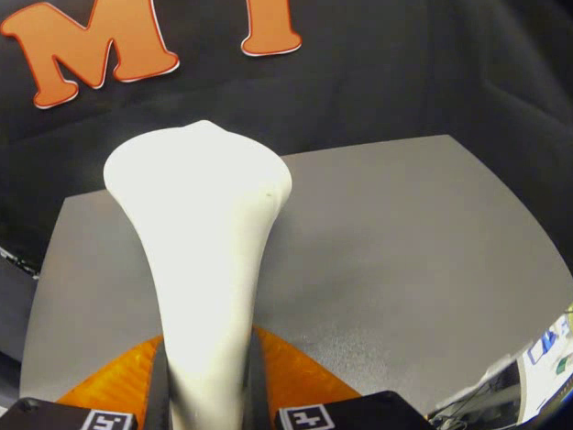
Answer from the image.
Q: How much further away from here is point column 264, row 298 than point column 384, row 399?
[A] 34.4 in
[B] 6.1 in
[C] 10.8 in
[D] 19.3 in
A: B
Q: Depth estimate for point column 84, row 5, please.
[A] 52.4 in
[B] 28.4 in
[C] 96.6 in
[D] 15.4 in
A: D
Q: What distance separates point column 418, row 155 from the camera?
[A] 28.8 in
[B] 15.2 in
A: B
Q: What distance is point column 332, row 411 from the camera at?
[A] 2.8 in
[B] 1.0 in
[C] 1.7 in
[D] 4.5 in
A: A
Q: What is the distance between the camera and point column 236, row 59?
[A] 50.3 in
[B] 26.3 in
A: B
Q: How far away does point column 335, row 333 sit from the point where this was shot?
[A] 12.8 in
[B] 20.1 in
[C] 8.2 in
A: C
